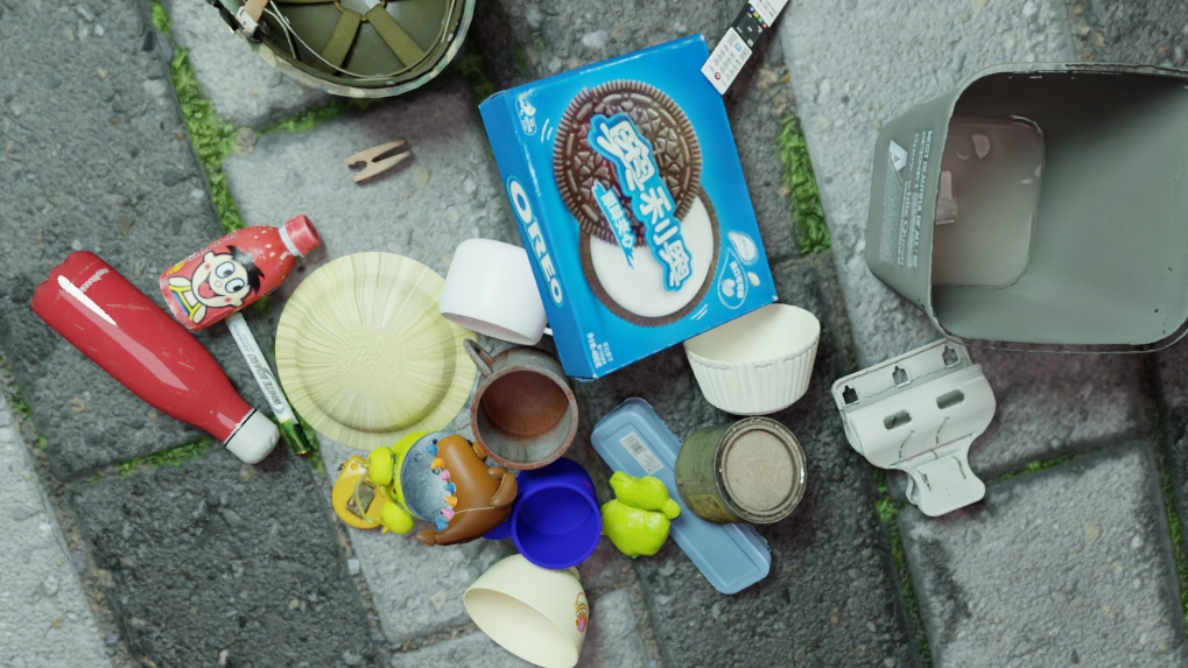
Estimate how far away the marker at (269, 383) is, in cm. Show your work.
Edges: (230, 315), (306, 455)
Physical span across the line of sight ≈ 14.6 cm
Span in pixels = sqrt((306 - 230)^2 + (455 - 315)^2) = 159 px
Focal length ≈ 1070 px
Distance = focal length * physical span / span in pixels = 1070 * 14.6 / 159 = 98.3 cm
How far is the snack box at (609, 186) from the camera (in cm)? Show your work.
Edges: (589, 65), (675, 344)
Physical span across the line of sight ≈ 24.1 cm
Span in pixels = sqrt((675 - 589)^2 + (344 - 65)^2) = 292 px
Distance = focal length * physical span / span in pixels = 1070 * 24.1 / 292 = 88.3 cm
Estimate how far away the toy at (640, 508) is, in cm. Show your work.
Edges: (639, 477), (639, 557)
Physical span across the line of sight ≈ 7.2 cm
Span in pixels = 557 - 477 = 80 px
Distance = focal length * physical span / span in pixels = 1070 * 7.2 / 80 = 96.3 cm
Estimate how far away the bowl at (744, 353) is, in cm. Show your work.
Edges: (683, 344), (818, 344)
Physical span across the line of sight ≈ 11.7 cm
Span in pixels = 818 - 683 = 135 px
Distance = focal length * physical span / span in pixels = 1070 * 11.7 / 135 = 92.7 cm
